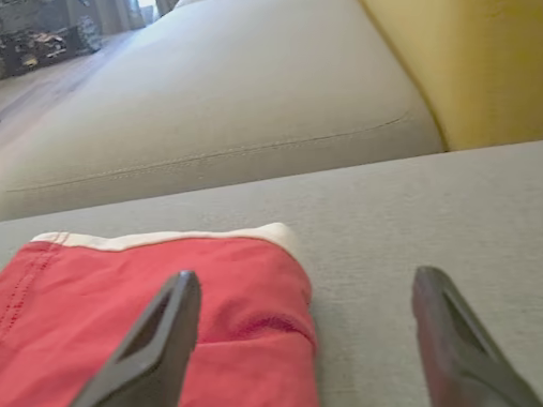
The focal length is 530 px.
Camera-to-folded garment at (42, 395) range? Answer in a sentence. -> It's about 191 mm away.
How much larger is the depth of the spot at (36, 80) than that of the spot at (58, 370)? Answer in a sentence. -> The spot at (36, 80) is farther by 2726 mm.
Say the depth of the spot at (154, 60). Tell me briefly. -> Roughly 941 mm.
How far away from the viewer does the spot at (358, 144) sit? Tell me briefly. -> Approximately 595 mm.
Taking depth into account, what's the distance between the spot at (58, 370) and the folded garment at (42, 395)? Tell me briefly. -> Close to 11 mm.
